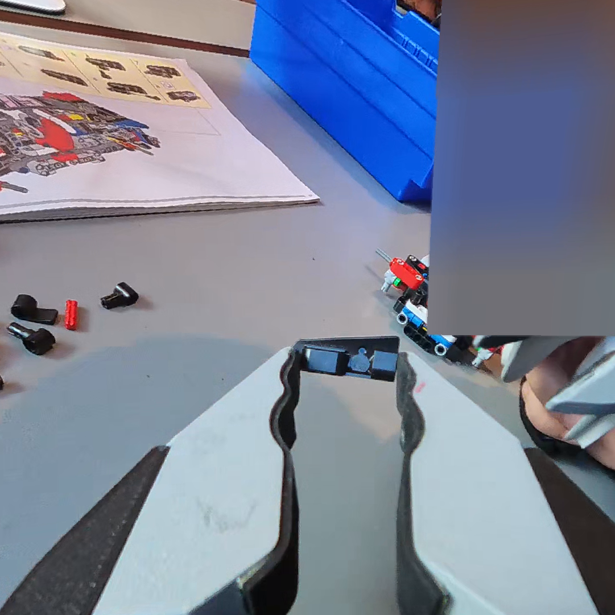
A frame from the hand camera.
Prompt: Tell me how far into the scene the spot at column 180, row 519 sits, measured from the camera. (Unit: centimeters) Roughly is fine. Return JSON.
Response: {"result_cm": 7}

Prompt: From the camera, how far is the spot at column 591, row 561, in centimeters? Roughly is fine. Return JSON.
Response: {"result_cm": 6}

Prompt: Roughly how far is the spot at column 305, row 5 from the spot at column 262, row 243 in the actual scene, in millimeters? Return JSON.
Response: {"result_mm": 301}

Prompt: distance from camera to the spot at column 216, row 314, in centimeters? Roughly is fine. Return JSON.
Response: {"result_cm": 25}

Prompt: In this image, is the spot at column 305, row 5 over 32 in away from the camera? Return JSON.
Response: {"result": false}

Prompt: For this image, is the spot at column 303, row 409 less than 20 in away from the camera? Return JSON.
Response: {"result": true}

